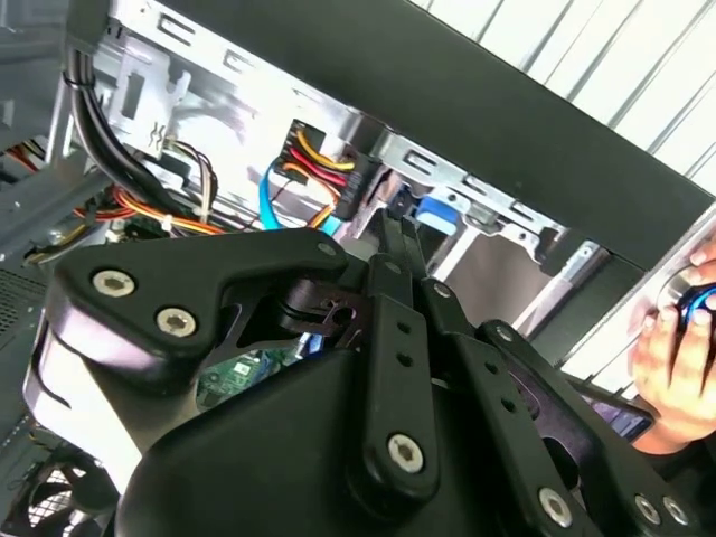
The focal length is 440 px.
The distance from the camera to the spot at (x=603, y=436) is 0.094 meters.
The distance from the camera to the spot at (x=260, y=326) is 0.108 meters.
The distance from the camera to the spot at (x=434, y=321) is 0.113 meters.
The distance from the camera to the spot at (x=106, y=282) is 0.072 meters.
